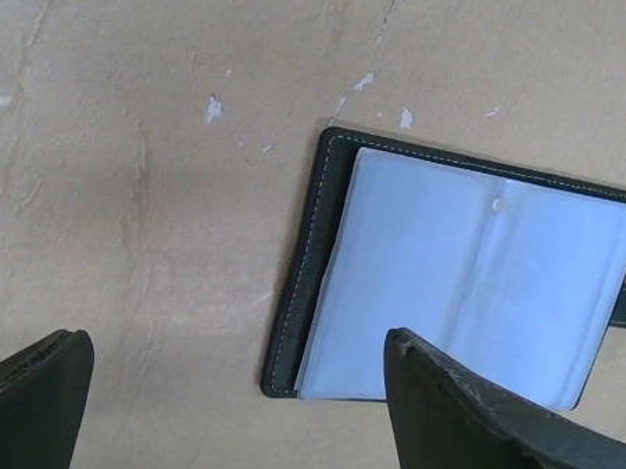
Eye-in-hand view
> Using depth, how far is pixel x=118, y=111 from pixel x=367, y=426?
About 162 mm.
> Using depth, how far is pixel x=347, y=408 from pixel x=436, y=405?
About 147 mm.
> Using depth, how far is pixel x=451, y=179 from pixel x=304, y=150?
About 57 mm.
